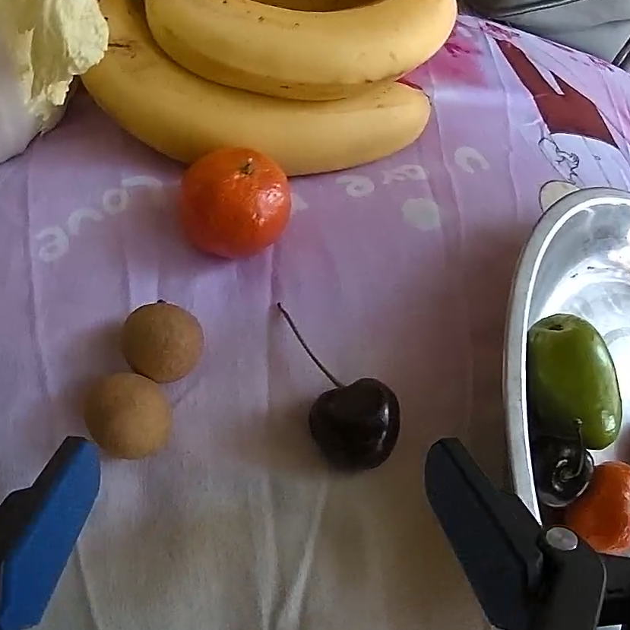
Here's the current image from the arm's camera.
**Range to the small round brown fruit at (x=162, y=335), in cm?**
about 13.5 centimetres

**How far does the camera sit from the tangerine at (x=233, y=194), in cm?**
about 14.9 centimetres

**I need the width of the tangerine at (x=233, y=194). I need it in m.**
about 0.039 metres

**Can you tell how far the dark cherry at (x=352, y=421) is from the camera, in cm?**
about 13.3 centimetres

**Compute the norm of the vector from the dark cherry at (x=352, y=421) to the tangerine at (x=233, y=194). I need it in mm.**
about 81 millimetres

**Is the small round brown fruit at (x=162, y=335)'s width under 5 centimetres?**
yes

